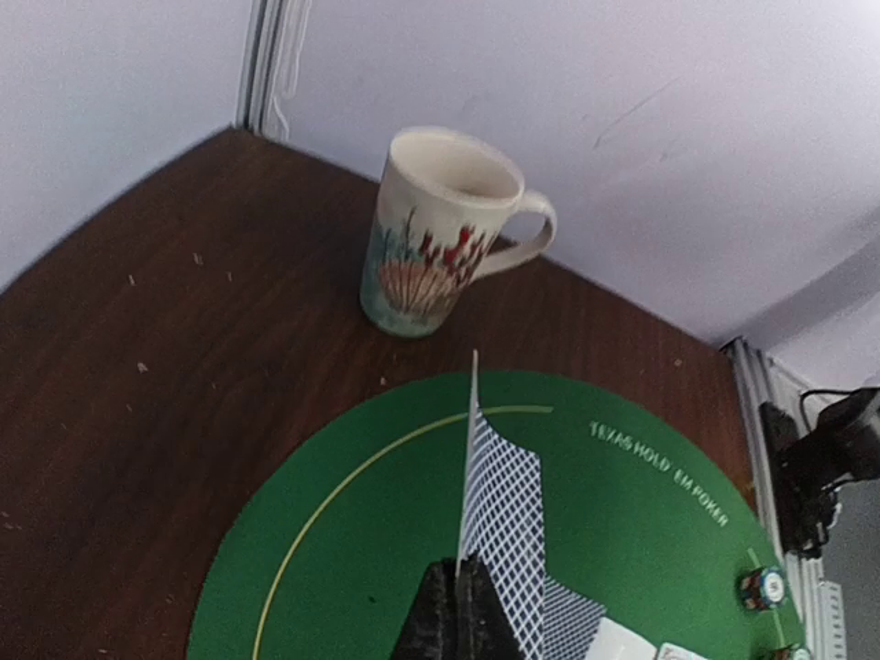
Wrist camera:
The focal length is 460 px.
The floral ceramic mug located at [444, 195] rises 137 mm from the table.
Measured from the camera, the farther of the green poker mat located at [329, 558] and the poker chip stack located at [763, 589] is the poker chip stack.
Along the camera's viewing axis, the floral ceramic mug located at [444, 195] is 257 mm out.
